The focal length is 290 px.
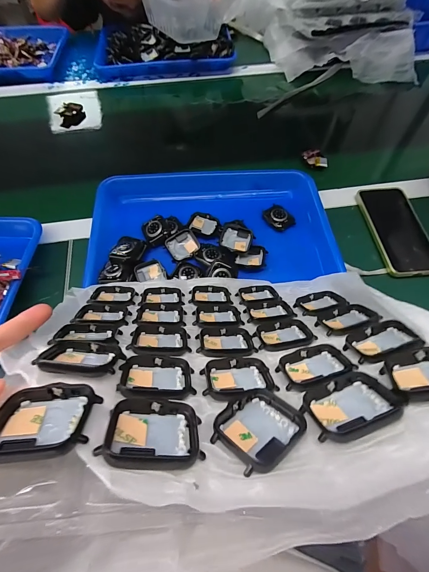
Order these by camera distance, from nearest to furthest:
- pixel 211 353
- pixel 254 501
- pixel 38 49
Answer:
pixel 254 501 < pixel 211 353 < pixel 38 49

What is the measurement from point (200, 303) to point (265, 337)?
0.085 metres

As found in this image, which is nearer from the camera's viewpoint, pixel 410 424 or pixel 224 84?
pixel 410 424

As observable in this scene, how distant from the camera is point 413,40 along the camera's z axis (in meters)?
0.633

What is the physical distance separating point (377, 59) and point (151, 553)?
2.866 feet

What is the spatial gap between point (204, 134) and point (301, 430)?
1.047 meters

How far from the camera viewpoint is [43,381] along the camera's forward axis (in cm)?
15.6

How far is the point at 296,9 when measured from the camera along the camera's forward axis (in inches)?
24.71

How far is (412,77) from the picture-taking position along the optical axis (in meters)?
0.633

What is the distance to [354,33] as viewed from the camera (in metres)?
0.623

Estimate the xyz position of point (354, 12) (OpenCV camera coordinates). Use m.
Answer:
(0.304, -0.592, 0.626)

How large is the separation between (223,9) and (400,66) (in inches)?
16.97

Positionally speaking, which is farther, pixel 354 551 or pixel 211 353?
pixel 354 551

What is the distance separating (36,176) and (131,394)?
175.7 cm

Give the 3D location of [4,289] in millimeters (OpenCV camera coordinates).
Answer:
(-261, 4, 360)

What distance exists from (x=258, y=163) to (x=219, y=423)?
3.465 ft

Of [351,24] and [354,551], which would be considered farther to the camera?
[351,24]

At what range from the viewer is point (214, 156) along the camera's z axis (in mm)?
1059

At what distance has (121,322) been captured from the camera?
0.836 ft

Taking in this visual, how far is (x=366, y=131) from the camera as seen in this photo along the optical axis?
4.715ft

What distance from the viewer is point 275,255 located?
0.423 m

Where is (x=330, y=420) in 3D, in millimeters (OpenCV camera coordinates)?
(62, 72, 155)

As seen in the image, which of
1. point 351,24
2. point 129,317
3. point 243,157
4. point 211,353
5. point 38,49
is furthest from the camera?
point 243,157
